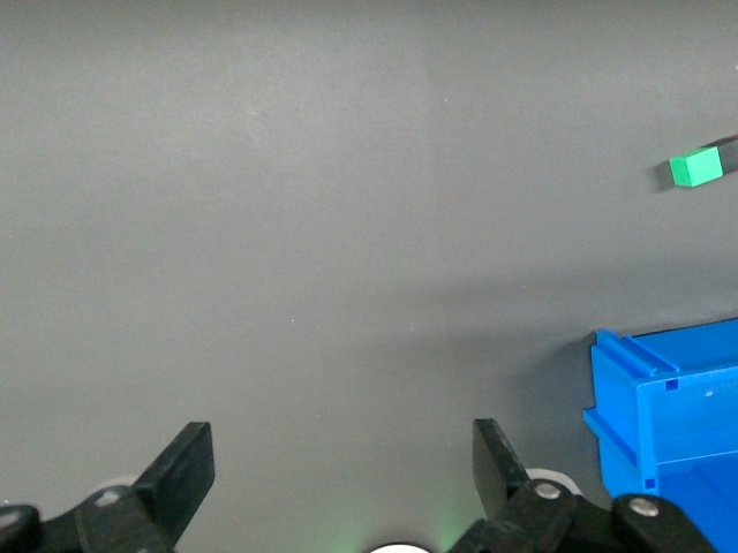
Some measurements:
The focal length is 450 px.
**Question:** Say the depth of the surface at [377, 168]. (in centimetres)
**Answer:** It's 55.3 cm away.

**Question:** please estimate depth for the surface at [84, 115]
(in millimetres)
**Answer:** Approximately 540 mm.

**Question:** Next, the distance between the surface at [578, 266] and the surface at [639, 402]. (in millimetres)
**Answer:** About 185 mm.

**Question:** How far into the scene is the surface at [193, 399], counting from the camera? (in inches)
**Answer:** Approximately 24.8 in.

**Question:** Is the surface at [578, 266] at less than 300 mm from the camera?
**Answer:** nope

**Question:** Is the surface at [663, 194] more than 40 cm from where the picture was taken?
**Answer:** yep

